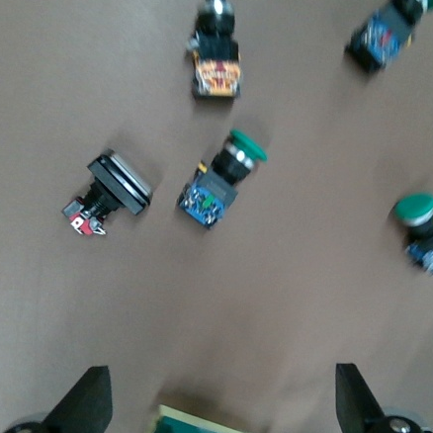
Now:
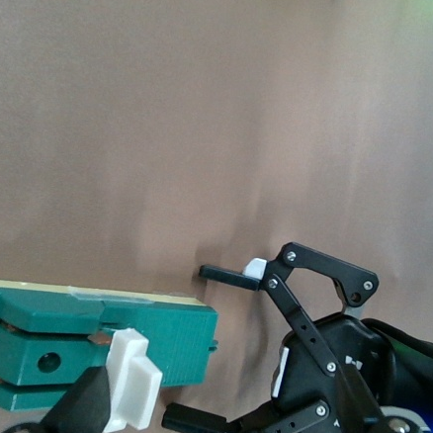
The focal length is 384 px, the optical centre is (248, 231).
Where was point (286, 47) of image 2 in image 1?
[367, 306]
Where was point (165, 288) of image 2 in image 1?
[245, 428]
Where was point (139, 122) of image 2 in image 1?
[261, 343]
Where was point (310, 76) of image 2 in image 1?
[381, 323]
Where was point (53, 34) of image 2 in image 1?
[233, 301]
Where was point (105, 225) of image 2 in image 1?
[225, 391]
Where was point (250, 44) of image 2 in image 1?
[342, 305]
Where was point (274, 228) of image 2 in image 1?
[323, 409]
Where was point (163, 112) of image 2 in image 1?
[276, 339]
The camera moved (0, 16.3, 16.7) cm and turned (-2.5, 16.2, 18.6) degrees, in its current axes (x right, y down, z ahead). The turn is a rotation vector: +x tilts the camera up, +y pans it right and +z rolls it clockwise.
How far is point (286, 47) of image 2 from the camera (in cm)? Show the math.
Same point in image 1: (367, 306)
Lens distortion: small
With the camera's turn undone = (367, 306) rotated by (2.5, -16.2, -18.6) degrees = (270, 263)
Shift in y = 263 - 47 = 216 px
Pixels from centre = 263 - 231 = 32 px
Depth = (focal length · move down - pixels from centre · move ahead) / shift = (384 · 16.3 - 32 · 16.7) / 216 = (6259.2 - 534.4) / 216 = 5724.8 / 216 = 26.5 cm
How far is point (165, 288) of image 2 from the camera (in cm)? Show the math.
Same point in image 1: (245, 428)
Lens distortion: small
With the camera's turn undone = (245, 428) rotated by (2.5, -16.2, -18.6) degrees = (198, 419)
Shift in y = 419 - 288 = 131 px
Pixels from centre = 419 - 231 = 188 px
Depth = (focal length · move down - pixels from centre · move ahead) / shift = (384 · 16.3 - 188 · 16.7) / 131 = (6259.2 - 3139.6) / 131 = 3119.6 / 131 = 23.8 cm
